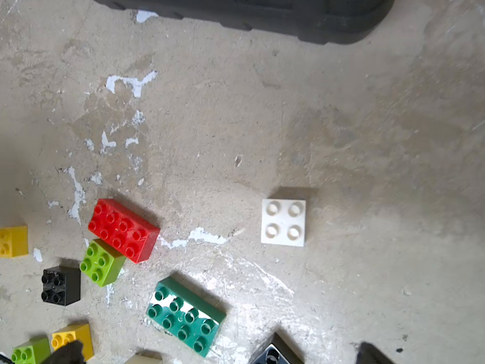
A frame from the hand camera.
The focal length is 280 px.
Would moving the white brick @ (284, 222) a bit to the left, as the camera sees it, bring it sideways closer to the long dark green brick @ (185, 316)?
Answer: Yes.
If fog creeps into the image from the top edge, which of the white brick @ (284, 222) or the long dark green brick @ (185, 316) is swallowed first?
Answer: The white brick.
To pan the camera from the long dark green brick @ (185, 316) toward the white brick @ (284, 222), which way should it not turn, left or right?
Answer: Left.
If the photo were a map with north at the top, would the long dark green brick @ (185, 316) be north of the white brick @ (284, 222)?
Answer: No.
